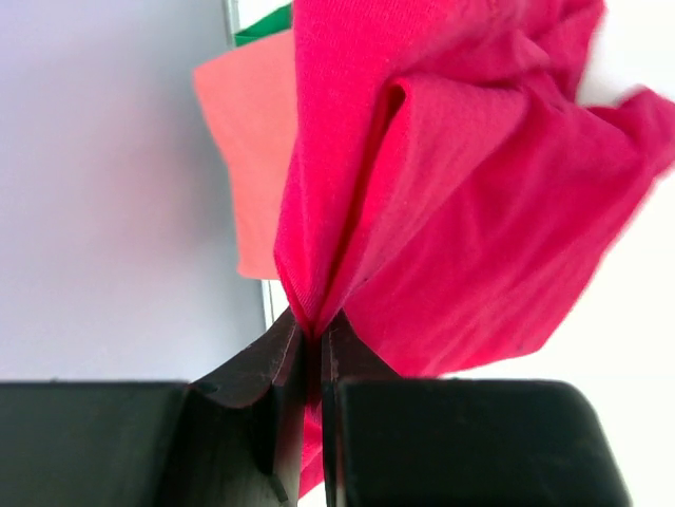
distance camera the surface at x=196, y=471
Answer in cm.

around 3.7 cm

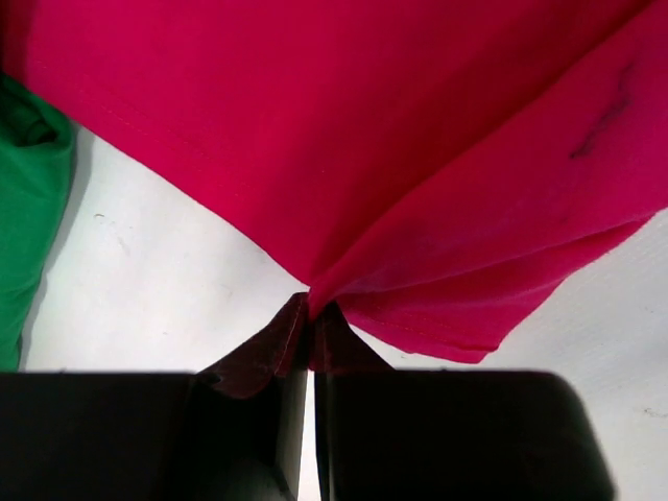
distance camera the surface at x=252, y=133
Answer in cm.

around 14.0 cm

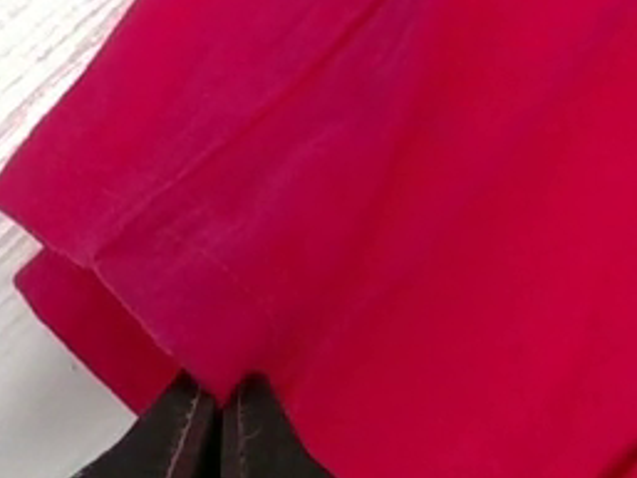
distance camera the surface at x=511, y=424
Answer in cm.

around 26.7 cm

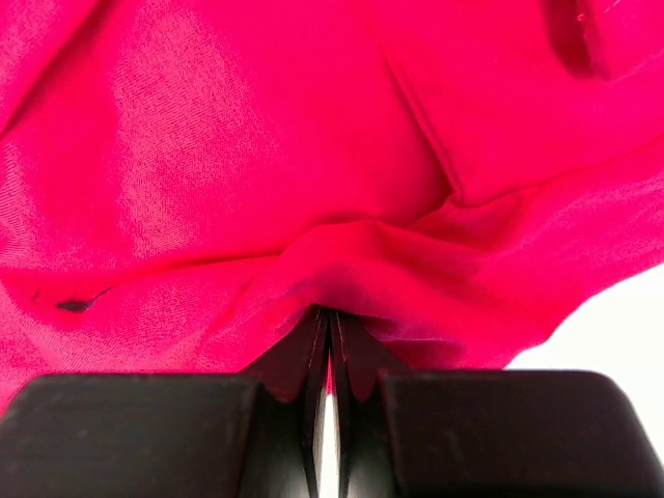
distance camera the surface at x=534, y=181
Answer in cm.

around 11.7 cm

